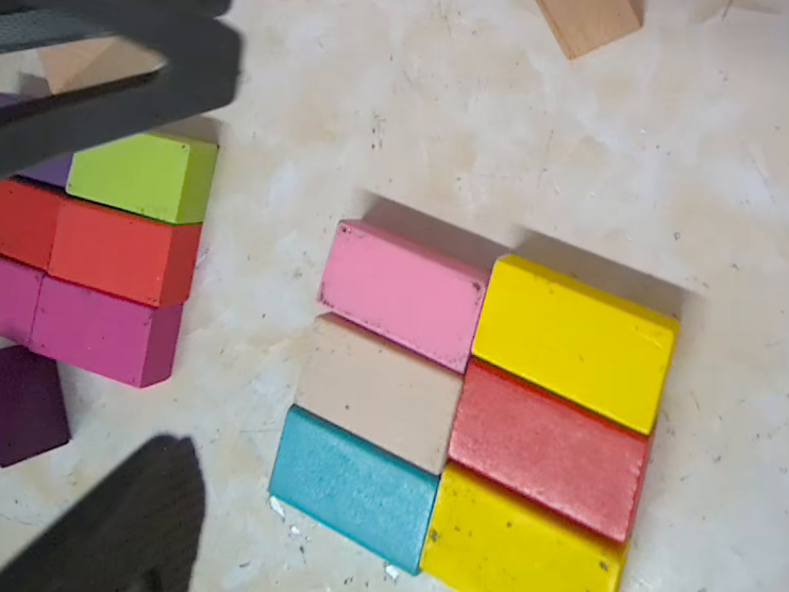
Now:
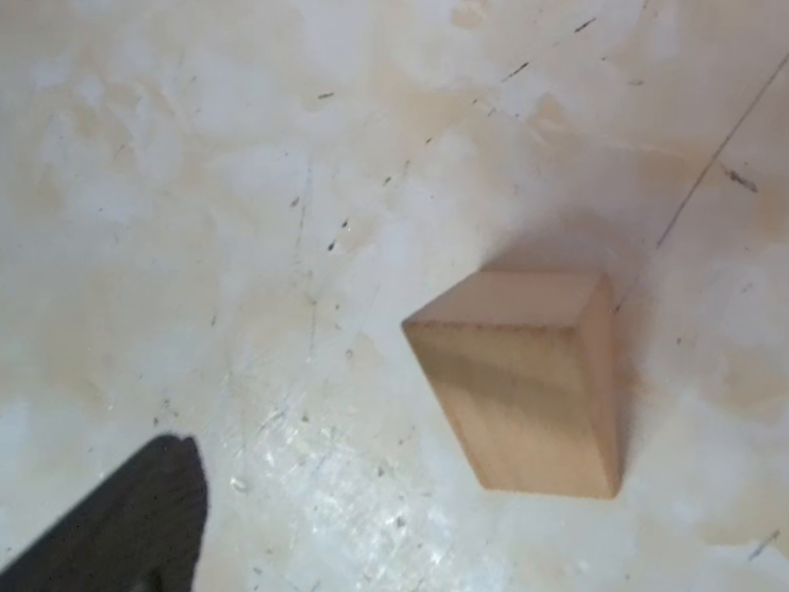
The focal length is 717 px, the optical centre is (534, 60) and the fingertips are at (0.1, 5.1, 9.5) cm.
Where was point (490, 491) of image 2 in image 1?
[573, 61]
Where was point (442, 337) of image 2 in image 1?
out of view
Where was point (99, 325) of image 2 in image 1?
[322, 97]
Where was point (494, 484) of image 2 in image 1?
[574, 53]
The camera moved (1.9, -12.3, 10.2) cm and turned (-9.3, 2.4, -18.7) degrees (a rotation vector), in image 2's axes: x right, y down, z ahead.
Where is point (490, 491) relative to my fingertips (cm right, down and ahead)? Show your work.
Match in image 1: (573, 61)
Lens distortion: small
Corrected for the turn = (573, 61) rotated by (9.3, -2.4, 18.7) degrees = (560, -46)
Shift in y = -46 - 491 = -537 px
Pixels from centre = -46 - 60 = -106 px
Depth = (focal length * move down - pixels from centre * move ahead) / shift = (717 * (-12.3) - (-106) * 10.2) / (-537) = (-8819.1 - (-1081.2)) / (-537) = -7737.9 / (-537) = 14.4 cm
Right of the camera ≈ -0.9 cm
Down from the camera ≈ 8.1 cm
From the fingertips = (right, down, depth) - fingertips = (-0.9, 8.1, 14.4) - (0.1, 5.1, 9.5) = (-1.0, 3.0, 4.9) cm
Between the fingers? no
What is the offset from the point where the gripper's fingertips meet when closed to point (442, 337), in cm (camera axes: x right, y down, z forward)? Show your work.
Match in image 1: out of view, so can't triangulate
Estimated depth ≈ 12.4 cm
Right of the camera ≈ -1.6 cm
Down from the camera ≈ 4.5 cm
From the fingertips = (right, down, depth) - fingertips = (-1.6, 4.5, 12.4) - (0.1, 5.1, 9.5) = (-1.7, -0.6, 2.9) cm
Between the fingers? no
